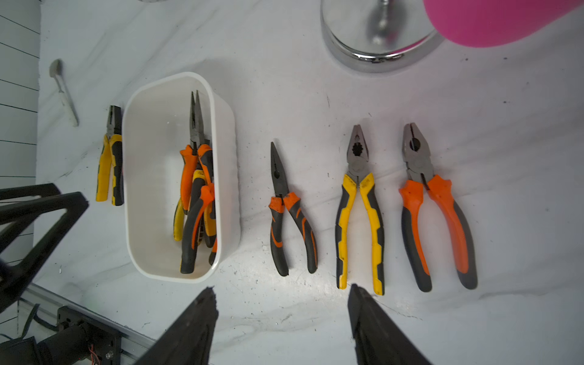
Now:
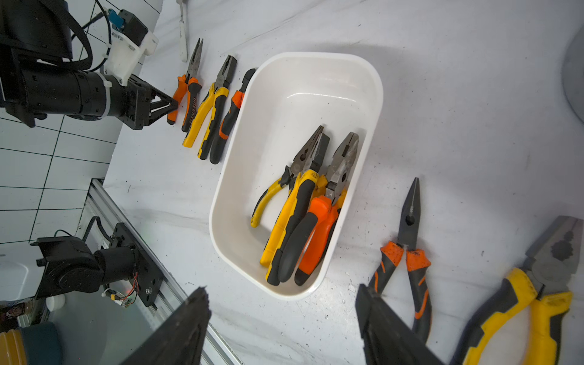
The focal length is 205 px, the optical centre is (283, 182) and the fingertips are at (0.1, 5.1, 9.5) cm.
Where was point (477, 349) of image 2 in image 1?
[342, 241]
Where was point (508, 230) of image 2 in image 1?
[335, 151]
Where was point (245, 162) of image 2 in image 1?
[149, 187]
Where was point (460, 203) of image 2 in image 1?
[305, 147]
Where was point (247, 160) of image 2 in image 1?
[151, 186]
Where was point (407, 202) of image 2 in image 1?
[271, 162]
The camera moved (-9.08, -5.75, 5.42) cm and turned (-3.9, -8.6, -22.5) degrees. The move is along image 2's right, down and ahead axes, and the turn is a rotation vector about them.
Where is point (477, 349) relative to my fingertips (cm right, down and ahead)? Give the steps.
Same point in image 1: (342, 241)
Lens distortion: small
With the camera's turn undone = (342, 241) rotated by (3.9, 8.6, 22.5) degrees = (349, 253)
Shift in x = 349 - 477 = -128 px
Pixels from centre = 349 - 283 = 66 px
Depth = (focal length * move right - pixels from centre * move ahead) / shift = (205 * (-9.08) - 66 * 5.42) / (-128) = (-1861.4 - 357.72) / (-128) = -2219.12 / (-128) = 17.3 cm
Right of the camera ≈ 16.5 cm
Down from the camera ≈ 13.2 cm
From the fingertips = (right, down, depth) - fingertips = (16.5, 13.2, 17.3) - (0.1, 5.1, 9.5) = (16.4, 8.1, 7.8) cm
Between the fingers? no
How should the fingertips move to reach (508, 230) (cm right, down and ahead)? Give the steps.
Same point in image 1: (335, 151)
Lens distortion: small
With the camera's turn undone = (335, 151) rotated by (3.9, 8.6, 22.5) degrees = (381, 165)
Shift in x = 381 - 508 = -127 px
Pixels from centre = 381 - 283 = 98 px
Depth = (focal length * move right - pixels from centre * move ahead) / shift = (205 * (-9.08) - 98 * 5.42) / (-127) = (-1861.4 - 531.16) / (-127) = -2392.56 / (-127) = 18.8 cm
Right of the camera ≈ 20.8 cm
Down from the camera ≈ 4.1 cm
From the fingertips = (right, down, depth) - fingertips = (20.8, 4.1, 18.8) - (0.1, 5.1, 9.5) = (20.7, -1.0, 9.3) cm
Between the fingers? no
